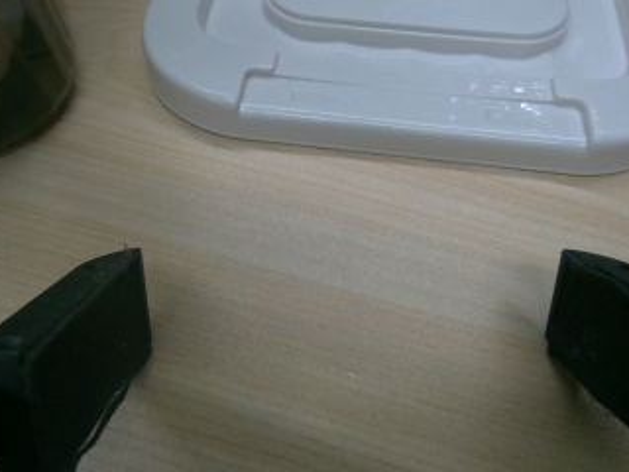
> Need the camera-distance difference: the white lid at x=427, y=83 minus point x=36, y=396.
(A) 2.8 inches
(B) 1.4 inches
(A) 2.8 inches
> Need the camera-distance difference: point x=519, y=24 minus point x=246, y=331.
(A) 1.2 inches
(B) 0.8 inches
(C) 0.6 inches
(A) 1.2 inches
> Need the camera-distance difference: point x=618, y=73 minus point x=386, y=327.
1.1 inches
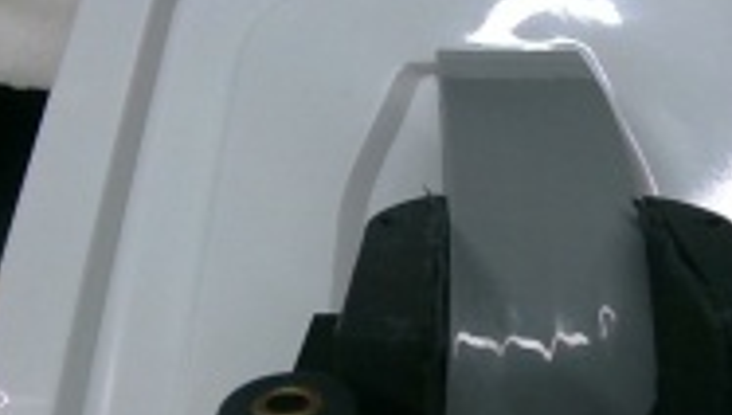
> Need the camera-distance difference: point x=37, y=52 minus the lid at x=209, y=135.
(A) 4.0 inches
(B) 2.6 inches
(B) 2.6 inches
